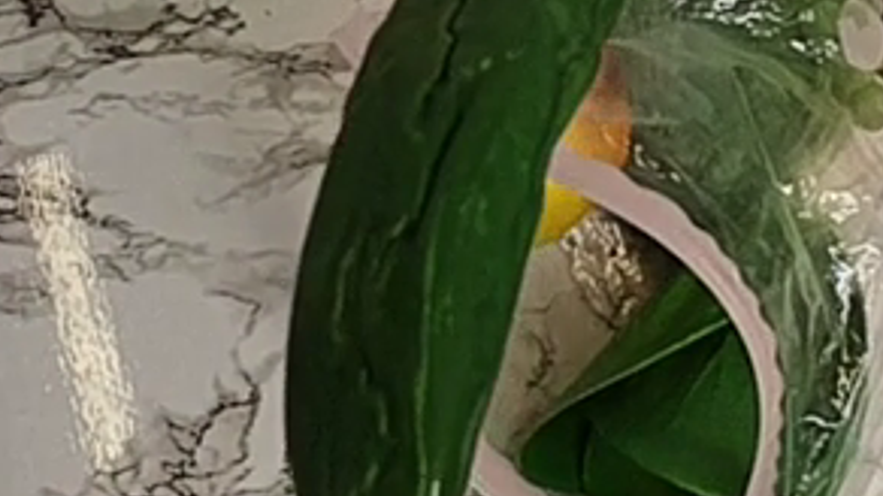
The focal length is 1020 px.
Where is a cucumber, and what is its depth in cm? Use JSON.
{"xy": [479, 71], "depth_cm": 10.8}
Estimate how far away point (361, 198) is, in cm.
10.4
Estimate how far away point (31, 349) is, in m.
0.284
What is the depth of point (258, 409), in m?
0.298
